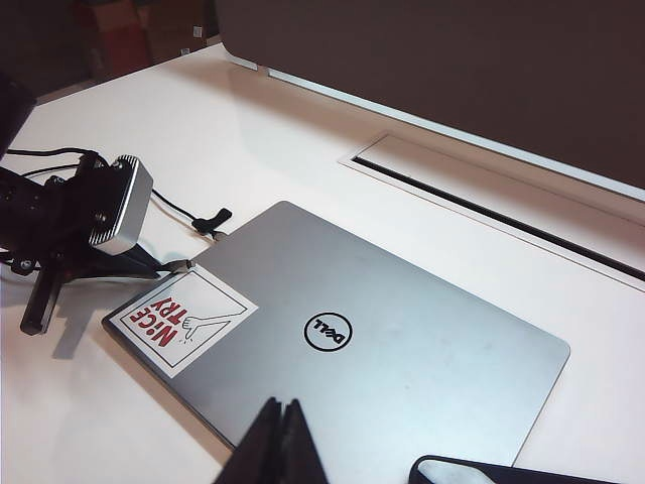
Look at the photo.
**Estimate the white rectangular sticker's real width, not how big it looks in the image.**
~0.091 m.

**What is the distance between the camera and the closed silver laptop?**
~0.374 m.

